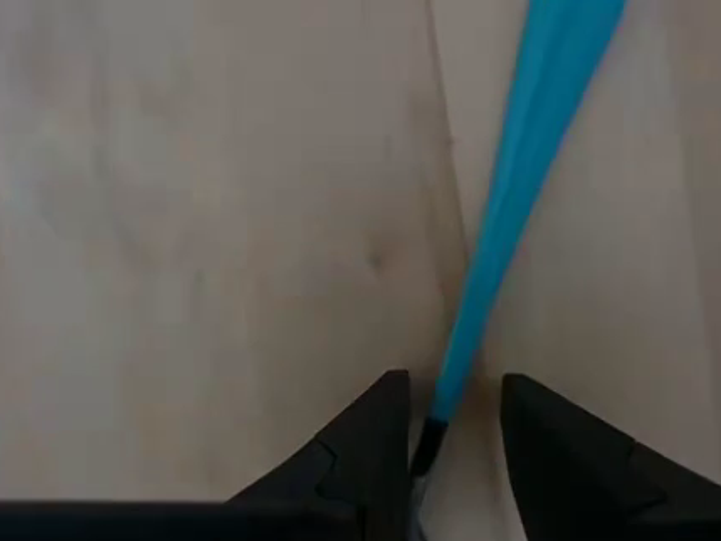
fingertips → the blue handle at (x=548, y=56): 3 inches.
